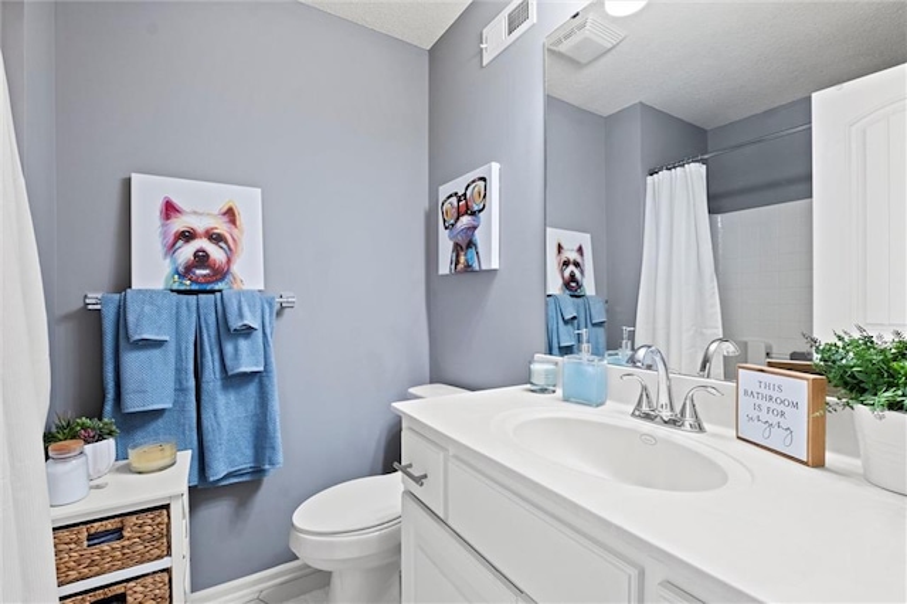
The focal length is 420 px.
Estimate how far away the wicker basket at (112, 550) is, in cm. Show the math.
Edges: (55, 558), (169, 532)
Physical size ≈ 31.0 cm
Size in pixels = √((169 - 55)² + (558 - 532)²) = 117 px
Distance = focal length × physical size / size in pixels = 420 × 31.0 / 117 = 111.3 cm
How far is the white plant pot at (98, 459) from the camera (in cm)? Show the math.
Edges: (99, 441), (99, 478)
Physical size ≈ 10.7 cm
Size in pixels = 478 - 441 = 37 px
Distance = focal length × physical size / size in pixels = 420 × 10.7 / 37 = 121.5 cm
